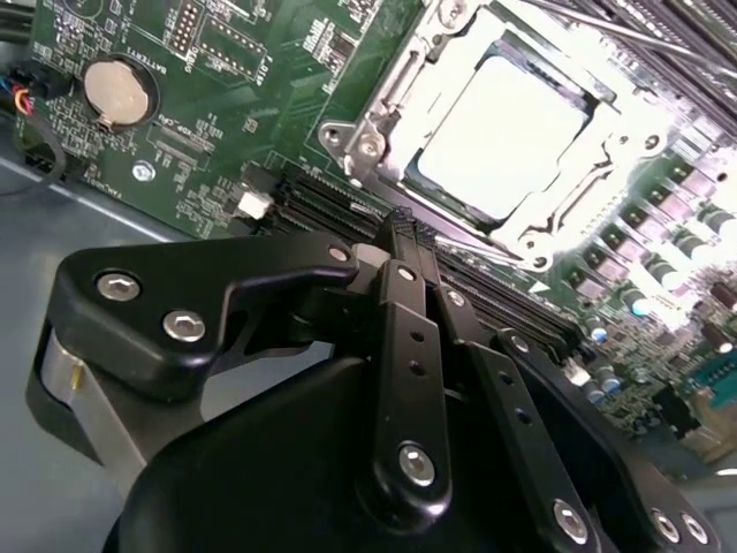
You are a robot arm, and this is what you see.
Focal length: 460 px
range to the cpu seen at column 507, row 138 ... 14.7 centimetres
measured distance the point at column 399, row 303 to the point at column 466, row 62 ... 8.1 centimetres
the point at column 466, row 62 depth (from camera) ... 13.7 centimetres
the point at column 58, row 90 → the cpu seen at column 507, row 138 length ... 14.4 centimetres
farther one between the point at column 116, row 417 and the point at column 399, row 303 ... The point at column 399, row 303
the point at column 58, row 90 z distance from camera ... 14.3 centimetres
